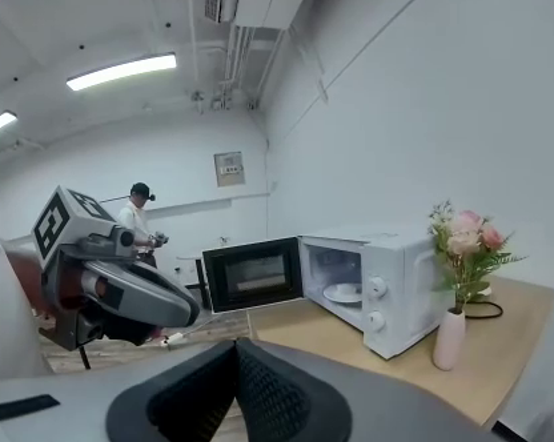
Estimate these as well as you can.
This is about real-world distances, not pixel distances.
Q1. Report the point-to-point distance between the spot at x=396, y=176 and the spot at x=396, y=264.
A1. 105.0 cm.

Q2. Straight-line distance, the spot at x=386, y=229 to the spot at x=124, y=176?
A2. 328.4 cm.

Q3. From the camera's viewpoint, is the spot at x=386, y=229 closer in than the spot at x=256, y=77? Return a boolean.
A3. True

Q4. Measure the spot at x=312, y=183 to the spot at x=256, y=77, straight line.
A4. 184.8 cm.

